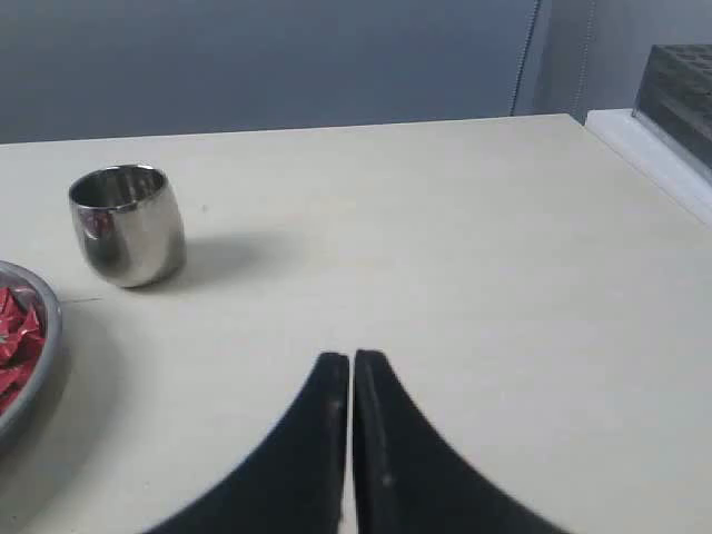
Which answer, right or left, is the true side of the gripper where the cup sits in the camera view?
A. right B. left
B.
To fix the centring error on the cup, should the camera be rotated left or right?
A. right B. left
B.
